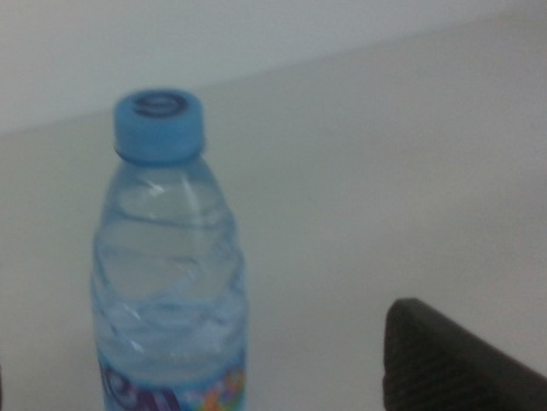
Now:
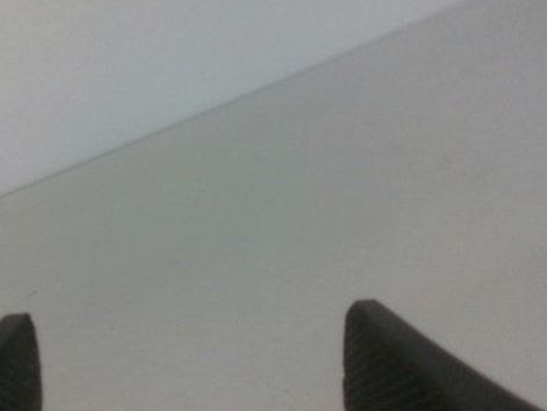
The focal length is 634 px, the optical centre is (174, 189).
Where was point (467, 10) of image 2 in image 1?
[374, 46]
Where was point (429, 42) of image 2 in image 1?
[338, 65]
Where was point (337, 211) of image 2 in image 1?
[237, 175]
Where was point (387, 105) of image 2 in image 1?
[295, 104]
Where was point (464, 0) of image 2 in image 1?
[371, 38]
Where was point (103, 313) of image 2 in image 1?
out of view
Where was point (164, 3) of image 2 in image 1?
out of view
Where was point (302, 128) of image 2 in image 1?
[210, 117]
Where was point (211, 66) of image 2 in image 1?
[122, 52]
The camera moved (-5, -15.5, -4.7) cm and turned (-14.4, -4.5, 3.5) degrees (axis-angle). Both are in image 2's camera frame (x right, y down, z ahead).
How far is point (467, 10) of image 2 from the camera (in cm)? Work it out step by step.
Match in image 1: (374, 46)
Lens distortion: small
Without the rotation = (374, 46) rotated by (14.4, 4.5, -3.5) degrees = (438, -159)
Shift in y = -159 - 10 = -169 px
Pixels from centre = -159 - 189 = -348 px
Depth = (focal length * move down - pixels from centre * move ahead) / shift = (634 * (-15.5) - (-348) * (-4.7)) / (-169) = (-9827 - 1635.6) / (-169) = -11462.6 / (-169) = 67.8 cm
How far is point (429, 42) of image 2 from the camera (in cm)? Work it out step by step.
Match in image 1: (338, 65)
Lens distortion: small
Without the rotation = (338, 65) rotated by (14.4, 4.5, -3.5) degrees = (396, -132)
Shift in y = -132 - 42 = -174 px
Pixels from centre = -132 - 189 = -321 px
Depth = (focal length * move down - pixels from centre * move ahead) / shift = (634 * (-15.5) - (-321) * (-4.7)) / (-174) = (-9827 - 1508.7) / (-174) = -11335.7 / (-174) = 65.1 cm
